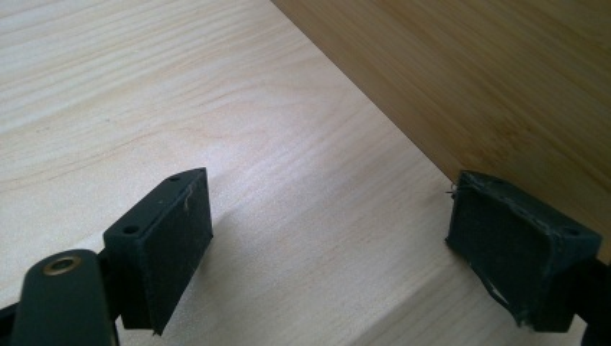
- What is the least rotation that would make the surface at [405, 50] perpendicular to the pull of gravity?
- 90 degrees.
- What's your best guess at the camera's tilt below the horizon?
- 62 degrees.
